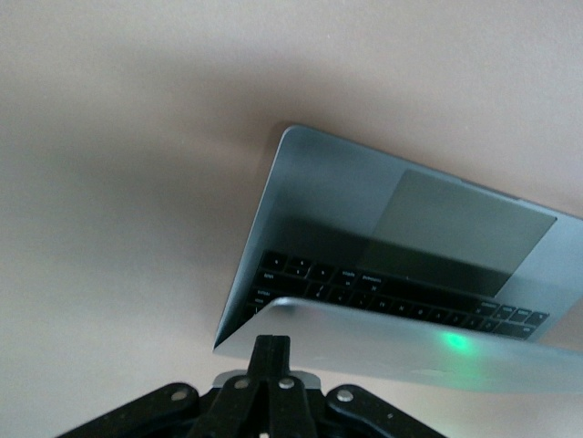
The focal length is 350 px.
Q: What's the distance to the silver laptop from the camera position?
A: 27.4 cm or so.
